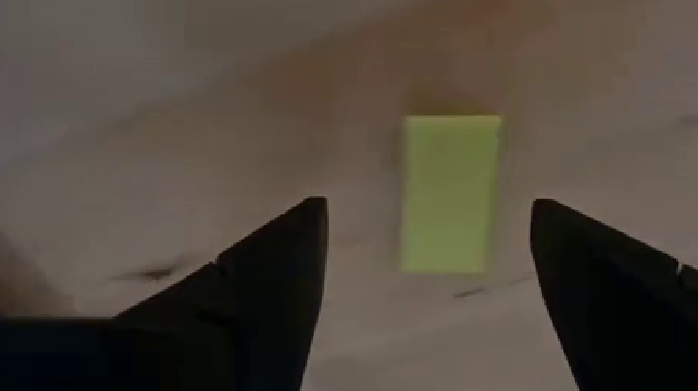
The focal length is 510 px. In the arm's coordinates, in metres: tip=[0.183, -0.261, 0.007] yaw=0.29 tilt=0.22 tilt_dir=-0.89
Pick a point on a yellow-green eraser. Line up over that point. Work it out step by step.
Yellow-green eraser: at (451, 190)
Spot straight below the gripper: (426, 186)
Error right in the picture ≈ 0.006 m
Error up in the picture ≈ -0.002 m
Picture right, in the arm's axes = (cos(yaw), sin(yaw)) = (cos(0.29), sin(0.29)) = (0.958, 0.286)
Picture up, in the arm's axes = (-sin(yaw), cos(yaw)) = (-0.286, 0.958)
Move = error right · picture right + error up · picture up = 0.006 · (0.958, 0.286) + (-0.002) · (-0.286, 0.958) = (0.006, 0.000) m
Target = tip + move = (0.183, -0.261) + (0.006, 0.000) = (0.189, -0.261) m
Distance to move = √(0.006² + 0.000²) = 0.006 m
Lined up to begin with (within 0.02 m)? 0.006 < 0.02, so yes
